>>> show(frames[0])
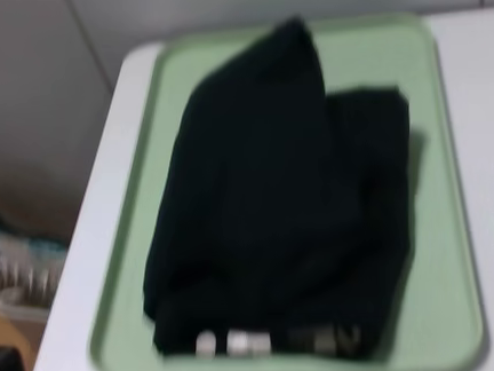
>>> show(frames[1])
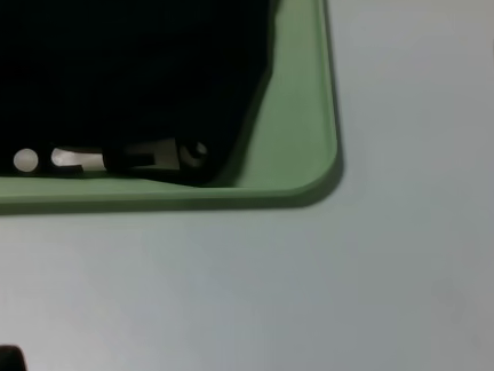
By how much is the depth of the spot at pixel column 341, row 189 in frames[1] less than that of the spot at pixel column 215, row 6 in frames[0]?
0.30 meters.

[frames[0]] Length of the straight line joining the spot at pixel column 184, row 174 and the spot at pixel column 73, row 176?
0.47 meters.

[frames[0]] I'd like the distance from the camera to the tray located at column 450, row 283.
0.45 meters.

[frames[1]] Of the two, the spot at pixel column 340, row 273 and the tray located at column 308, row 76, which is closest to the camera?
The spot at pixel column 340, row 273.

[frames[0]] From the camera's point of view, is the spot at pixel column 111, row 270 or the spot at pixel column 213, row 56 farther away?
The spot at pixel column 213, row 56.

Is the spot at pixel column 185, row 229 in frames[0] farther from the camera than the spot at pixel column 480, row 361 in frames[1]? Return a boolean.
True

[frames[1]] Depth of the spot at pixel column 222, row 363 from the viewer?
0.34 meters.

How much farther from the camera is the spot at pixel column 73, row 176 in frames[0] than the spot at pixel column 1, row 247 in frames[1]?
0.56 meters.

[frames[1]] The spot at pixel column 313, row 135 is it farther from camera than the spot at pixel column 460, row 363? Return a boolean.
True

